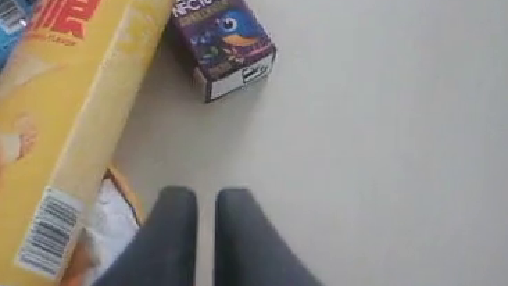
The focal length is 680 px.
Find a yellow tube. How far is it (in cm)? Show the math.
Location: (61, 113)
Opposite edges: (7, 63), (125, 122)
Apparent size = √((125 - 7)² + (122 - 63)²) = 132 px
Real size ≈ 6.2 cm
Distance from the camera = focal length · real size / apparent size = 680 · 6.2 / 132 = 31.9 cm
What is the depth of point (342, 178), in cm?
40.6
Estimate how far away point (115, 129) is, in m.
0.33
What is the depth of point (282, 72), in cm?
43.2
